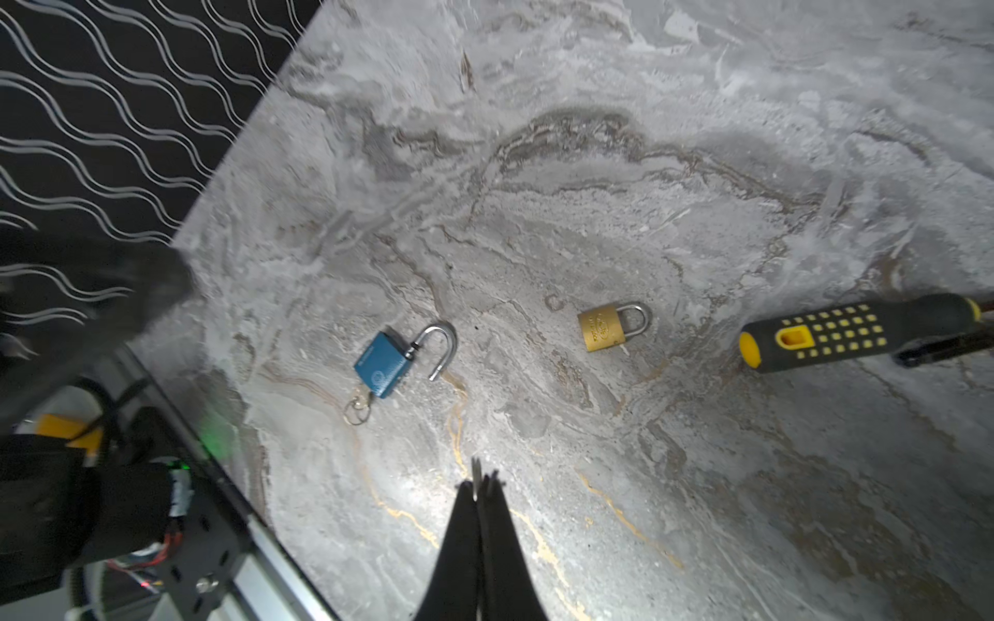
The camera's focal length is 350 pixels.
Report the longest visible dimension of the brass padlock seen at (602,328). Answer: Roughly 0.04m.
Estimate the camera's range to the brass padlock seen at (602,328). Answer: About 0.22m from the camera.
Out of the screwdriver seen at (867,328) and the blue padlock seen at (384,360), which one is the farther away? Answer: The blue padlock is further.
